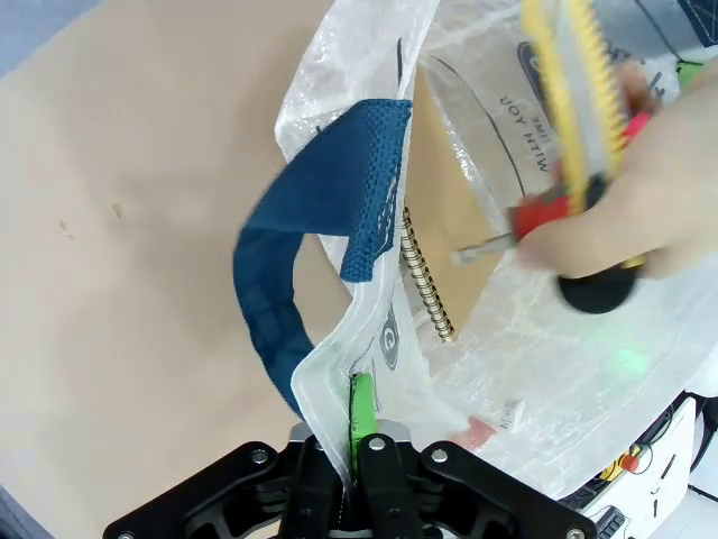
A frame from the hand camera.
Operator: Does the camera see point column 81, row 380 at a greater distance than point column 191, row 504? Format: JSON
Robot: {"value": true}
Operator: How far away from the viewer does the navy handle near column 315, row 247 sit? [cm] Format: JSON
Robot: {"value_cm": 36.9}
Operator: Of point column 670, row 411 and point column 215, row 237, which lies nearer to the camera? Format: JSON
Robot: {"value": "point column 215, row 237"}
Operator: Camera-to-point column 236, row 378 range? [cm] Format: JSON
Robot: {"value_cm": 37.4}
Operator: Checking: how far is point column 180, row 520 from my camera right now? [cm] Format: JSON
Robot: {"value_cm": 7.0}
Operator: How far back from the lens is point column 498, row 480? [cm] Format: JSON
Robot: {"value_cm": 8.5}
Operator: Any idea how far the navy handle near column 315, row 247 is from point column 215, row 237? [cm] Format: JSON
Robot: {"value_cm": 9.1}
